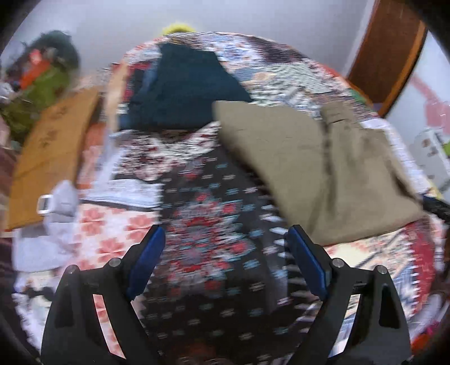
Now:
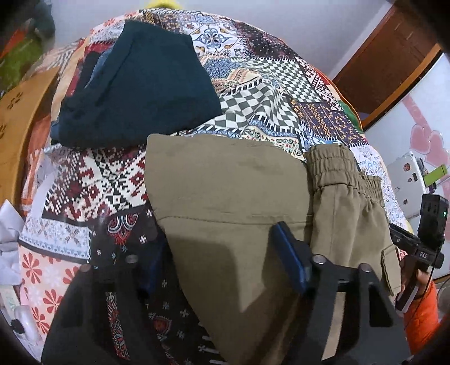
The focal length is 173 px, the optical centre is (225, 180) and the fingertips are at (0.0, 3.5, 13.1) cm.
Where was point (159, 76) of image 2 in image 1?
[199, 81]
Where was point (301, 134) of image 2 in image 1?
[314, 109]
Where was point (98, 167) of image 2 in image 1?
[164, 145]
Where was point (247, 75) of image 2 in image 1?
[266, 75]
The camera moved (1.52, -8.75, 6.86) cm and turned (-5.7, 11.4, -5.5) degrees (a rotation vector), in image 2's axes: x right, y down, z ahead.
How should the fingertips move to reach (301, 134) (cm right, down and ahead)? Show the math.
In image 1: (314, 109)
Lens distortion: too large to triangulate
Depth by eye ≈ 24.6 cm
Right of the camera ≈ 11.8 cm
Down from the camera ≈ -7.3 cm
From the fingertips = (right, down, depth) - fingertips = (11.8, -7.3, 24.6) - (0.0, 3.5, 13.1) = (11.8, -10.8, 11.5) cm
Between the fingers? no
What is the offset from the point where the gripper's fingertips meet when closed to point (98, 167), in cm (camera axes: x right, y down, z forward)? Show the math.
In image 1: (164, 145)
Lens distortion: significant, but it mostly cancels in the depth
With the camera's turn undone = (164, 145) rotated by (5.7, -11.4, 5.5) degrees = (124, 114)
Disparity in y = 114 - 167 = -53 px
Pixels from centre = 114 - 180 = -66 px
Depth = (focal length * move down - pixels from centre * move ahead) / disparity = (173 * (-8.75) - (-66) * 6.86) / (-53) = (-1513.75 - (-452.76)) / (-53) = -1060.99 / (-53) = 20.0 cm
Right of the camera ≈ -18.5 cm
Down from the camera ≈ -1.9 cm
From the fingertips = (right, down, depth) - fingertips = (-18.5, -1.9, 20.0) - (0.0, 3.5, 13.1) = (-18.5, -5.4, 6.9) cm
Between the fingers? no
